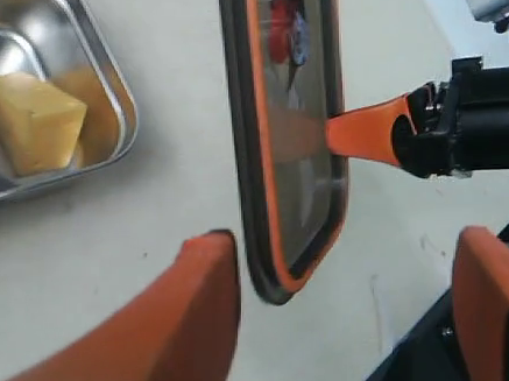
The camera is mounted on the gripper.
Query: Report fingertip-to-cheese @ (35, 119) range. Give it in meters. A rough figure will do.
Result: 0.28
